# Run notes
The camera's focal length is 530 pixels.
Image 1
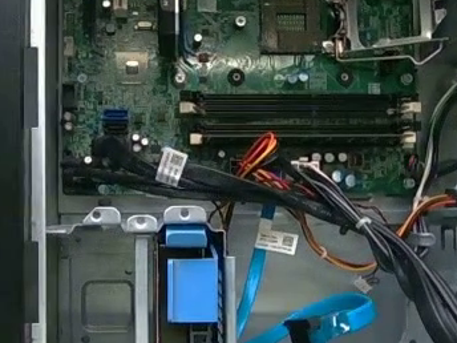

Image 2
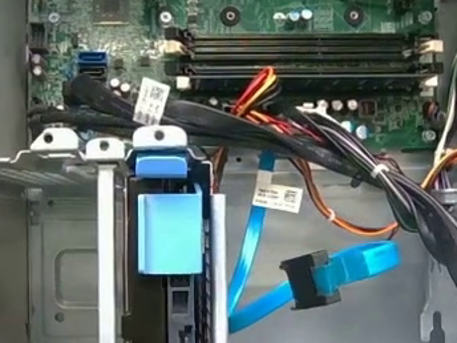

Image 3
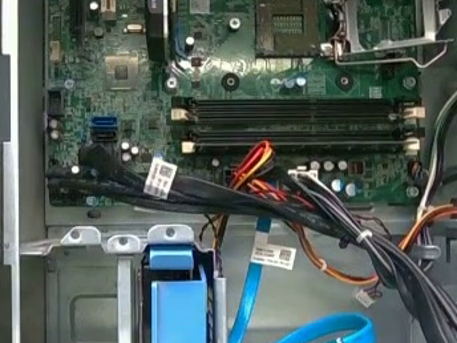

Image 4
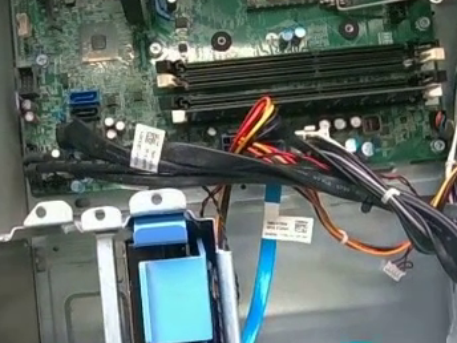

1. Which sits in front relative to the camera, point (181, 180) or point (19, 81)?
point (181, 180)
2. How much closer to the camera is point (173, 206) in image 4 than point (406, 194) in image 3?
7.8in
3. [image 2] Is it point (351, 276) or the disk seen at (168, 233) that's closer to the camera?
the disk seen at (168, 233)
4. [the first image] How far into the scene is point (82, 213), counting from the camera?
about 14.0in
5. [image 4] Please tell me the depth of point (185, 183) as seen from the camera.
about 9.5in
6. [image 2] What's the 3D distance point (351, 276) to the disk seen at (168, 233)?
about 3.2in
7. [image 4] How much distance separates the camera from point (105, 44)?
about 12.0in
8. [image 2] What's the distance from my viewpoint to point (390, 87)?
about 12.6in
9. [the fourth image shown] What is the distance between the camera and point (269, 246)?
about 10.5in
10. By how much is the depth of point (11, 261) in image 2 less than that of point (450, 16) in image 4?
2.7in
